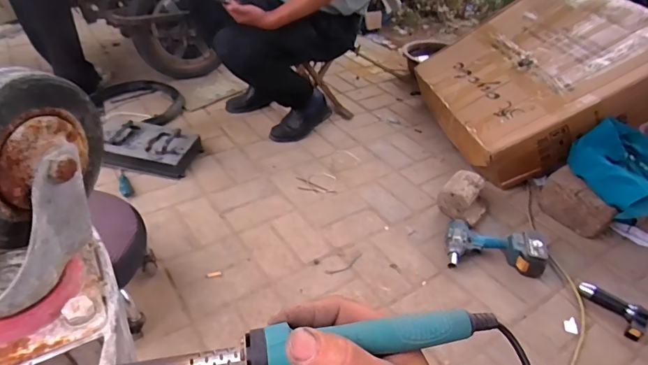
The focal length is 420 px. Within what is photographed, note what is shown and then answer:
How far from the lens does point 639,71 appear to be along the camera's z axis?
1.061m

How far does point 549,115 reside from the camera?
1151 mm

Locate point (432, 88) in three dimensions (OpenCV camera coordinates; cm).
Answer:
(39.4, -34.1, 150.9)

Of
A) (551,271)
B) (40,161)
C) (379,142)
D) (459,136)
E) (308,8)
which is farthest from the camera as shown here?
(379,142)

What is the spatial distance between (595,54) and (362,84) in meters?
0.910

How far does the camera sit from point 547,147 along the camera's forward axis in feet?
3.834

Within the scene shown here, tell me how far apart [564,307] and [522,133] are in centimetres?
46.9

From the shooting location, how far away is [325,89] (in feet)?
4.998

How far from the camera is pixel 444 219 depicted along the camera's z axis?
1.167 m

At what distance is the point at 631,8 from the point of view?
118.7 cm

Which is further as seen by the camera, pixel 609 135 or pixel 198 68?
pixel 198 68

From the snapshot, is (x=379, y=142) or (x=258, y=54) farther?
(x=379, y=142)

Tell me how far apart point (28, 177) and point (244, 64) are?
115.1cm

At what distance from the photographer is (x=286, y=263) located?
3.388ft

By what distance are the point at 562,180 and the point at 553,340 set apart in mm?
452

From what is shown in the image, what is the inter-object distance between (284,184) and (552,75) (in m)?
0.863

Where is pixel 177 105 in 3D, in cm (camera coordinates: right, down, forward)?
(-54.6, -28.8, 155.1)

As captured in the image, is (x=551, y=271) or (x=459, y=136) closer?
(x=551, y=271)

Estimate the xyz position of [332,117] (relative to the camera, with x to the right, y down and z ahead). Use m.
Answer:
(0.033, -0.250, 1.591)

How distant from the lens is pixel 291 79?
1354mm

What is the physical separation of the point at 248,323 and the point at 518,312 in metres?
0.619

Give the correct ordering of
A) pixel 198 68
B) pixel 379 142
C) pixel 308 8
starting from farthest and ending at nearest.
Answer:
pixel 198 68, pixel 379 142, pixel 308 8

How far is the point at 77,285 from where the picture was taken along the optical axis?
0.834 feet
